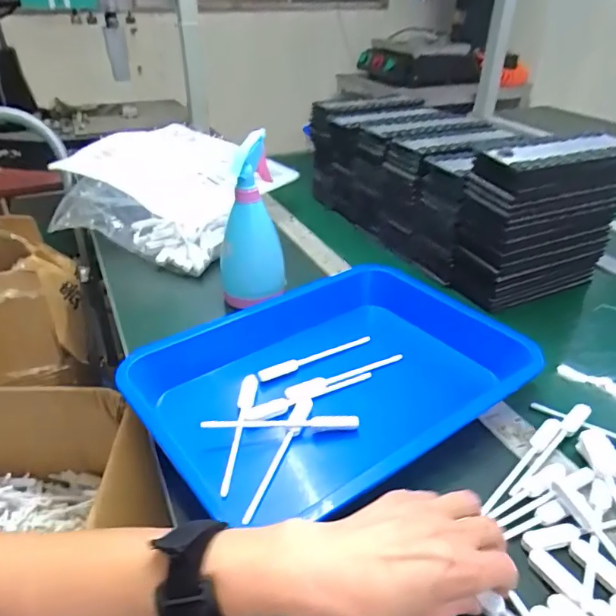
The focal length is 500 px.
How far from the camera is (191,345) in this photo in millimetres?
525

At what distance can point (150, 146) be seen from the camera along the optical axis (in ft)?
3.054

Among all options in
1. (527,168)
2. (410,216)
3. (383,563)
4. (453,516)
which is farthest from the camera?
(410,216)

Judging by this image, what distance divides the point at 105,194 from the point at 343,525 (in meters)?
0.685

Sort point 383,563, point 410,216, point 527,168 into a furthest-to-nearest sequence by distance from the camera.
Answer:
point 410,216 → point 527,168 → point 383,563

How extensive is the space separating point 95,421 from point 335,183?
58.6 centimetres

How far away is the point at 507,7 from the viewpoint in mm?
1514

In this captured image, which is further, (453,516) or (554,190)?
(554,190)

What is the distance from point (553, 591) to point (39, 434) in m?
0.757

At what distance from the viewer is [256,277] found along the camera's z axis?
27.36 inches

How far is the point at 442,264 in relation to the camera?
2.340ft

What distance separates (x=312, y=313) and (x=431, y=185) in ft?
0.810

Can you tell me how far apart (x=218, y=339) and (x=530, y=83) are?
2.324 meters

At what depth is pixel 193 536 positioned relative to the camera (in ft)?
0.883

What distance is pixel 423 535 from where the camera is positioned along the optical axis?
0.272m

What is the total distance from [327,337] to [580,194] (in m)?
0.353

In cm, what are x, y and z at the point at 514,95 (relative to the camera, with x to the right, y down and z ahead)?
(92.0, -93.6, 231.6)

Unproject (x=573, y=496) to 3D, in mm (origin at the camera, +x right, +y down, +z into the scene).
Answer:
(217, 155, 392)

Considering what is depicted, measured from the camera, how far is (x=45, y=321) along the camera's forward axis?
0.841m

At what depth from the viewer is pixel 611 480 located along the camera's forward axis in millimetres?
401

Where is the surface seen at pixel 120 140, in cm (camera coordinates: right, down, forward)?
(-33.1, -29.1, 91.1)

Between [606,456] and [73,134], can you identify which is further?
[73,134]
